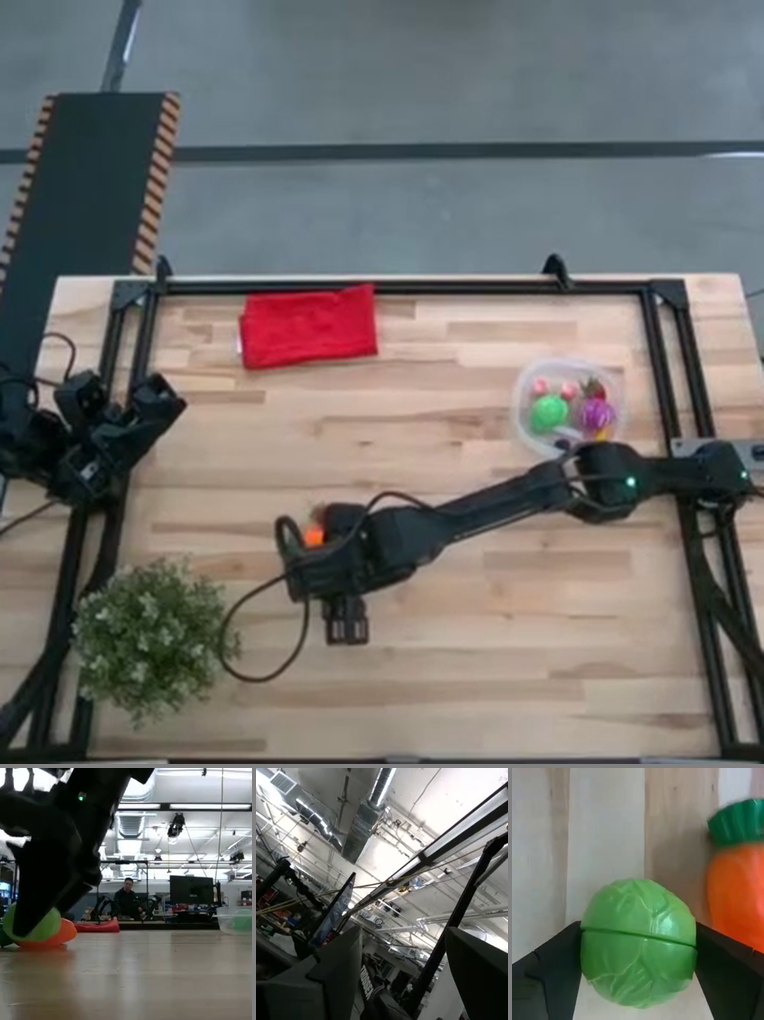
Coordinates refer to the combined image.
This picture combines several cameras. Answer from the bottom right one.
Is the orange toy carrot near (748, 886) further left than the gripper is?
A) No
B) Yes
A) No
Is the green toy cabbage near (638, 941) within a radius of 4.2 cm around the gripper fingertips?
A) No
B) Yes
B) Yes
